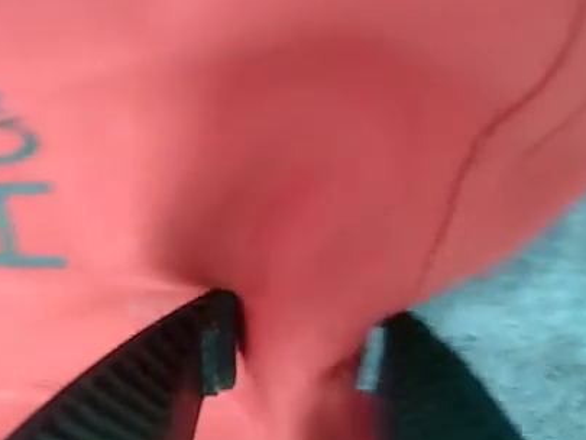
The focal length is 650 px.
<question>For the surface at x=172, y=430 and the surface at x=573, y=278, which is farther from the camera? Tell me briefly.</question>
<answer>The surface at x=573, y=278 is the more distant one.</answer>
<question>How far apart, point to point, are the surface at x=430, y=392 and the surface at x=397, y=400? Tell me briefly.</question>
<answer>I get 0.006m.</answer>
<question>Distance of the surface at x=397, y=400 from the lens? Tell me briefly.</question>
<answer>The surface at x=397, y=400 sits about 0.100m away.</answer>
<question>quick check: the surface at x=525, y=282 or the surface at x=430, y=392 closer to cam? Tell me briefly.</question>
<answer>It's the surface at x=430, y=392.</answer>
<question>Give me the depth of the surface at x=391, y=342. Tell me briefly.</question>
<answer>Close to 0.115m.</answer>
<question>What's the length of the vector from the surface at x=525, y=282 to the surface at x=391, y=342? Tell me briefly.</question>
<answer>Around 0.038m, point to point.</answer>
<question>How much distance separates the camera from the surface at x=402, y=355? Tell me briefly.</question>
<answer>It's roughly 0.111m from the lens.</answer>
